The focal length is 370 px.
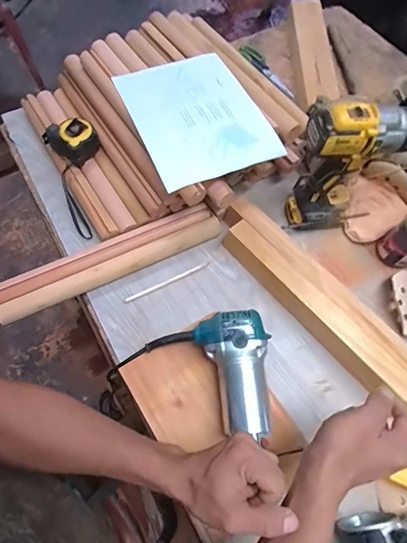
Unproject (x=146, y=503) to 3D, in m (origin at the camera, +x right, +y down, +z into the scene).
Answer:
(-0.086, 0.341, 0.540)

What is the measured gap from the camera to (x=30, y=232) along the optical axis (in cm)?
159.4

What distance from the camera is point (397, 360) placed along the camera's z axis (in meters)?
0.565

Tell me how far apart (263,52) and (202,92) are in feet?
1.239

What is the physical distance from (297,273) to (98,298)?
0.325 metres

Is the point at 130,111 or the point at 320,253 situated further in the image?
the point at 320,253

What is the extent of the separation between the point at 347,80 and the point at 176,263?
0.625m

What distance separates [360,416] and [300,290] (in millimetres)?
234

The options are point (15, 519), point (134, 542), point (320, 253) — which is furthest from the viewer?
point (320, 253)

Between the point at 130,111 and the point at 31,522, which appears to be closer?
the point at 31,522

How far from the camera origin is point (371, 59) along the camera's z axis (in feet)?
3.093

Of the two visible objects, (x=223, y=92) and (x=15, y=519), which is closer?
(x=15, y=519)

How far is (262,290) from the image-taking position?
650mm

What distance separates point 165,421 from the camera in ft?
1.721

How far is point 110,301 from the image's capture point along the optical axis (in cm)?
60.1

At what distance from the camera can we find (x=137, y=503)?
52.4 centimetres

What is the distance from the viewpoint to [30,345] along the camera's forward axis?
1387 mm

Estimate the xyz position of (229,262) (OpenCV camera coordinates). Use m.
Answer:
(0.041, -0.016, 0.661)

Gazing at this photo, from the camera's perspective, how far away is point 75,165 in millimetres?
665

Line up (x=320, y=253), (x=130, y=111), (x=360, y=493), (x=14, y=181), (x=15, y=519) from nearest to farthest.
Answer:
(x=15, y=519), (x=360, y=493), (x=130, y=111), (x=320, y=253), (x=14, y=181)

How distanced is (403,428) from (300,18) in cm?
99.3

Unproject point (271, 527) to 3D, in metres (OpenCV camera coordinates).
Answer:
(0.056, 0.220, 0.330)

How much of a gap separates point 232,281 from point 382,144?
0.292m
